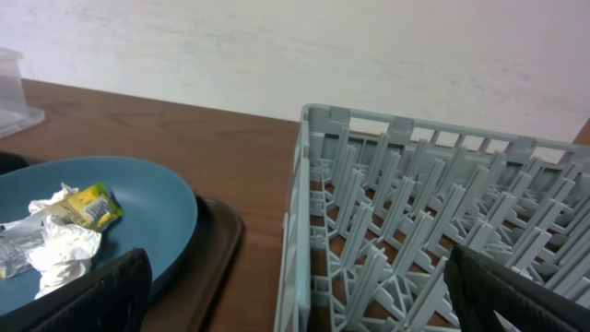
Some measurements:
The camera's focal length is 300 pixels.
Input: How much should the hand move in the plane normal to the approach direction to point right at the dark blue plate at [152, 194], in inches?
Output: Shift 6.1 inches to the left and 3.8 inches down.
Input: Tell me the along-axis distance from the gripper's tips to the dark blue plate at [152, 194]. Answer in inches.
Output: Around 8.4 inches forward.
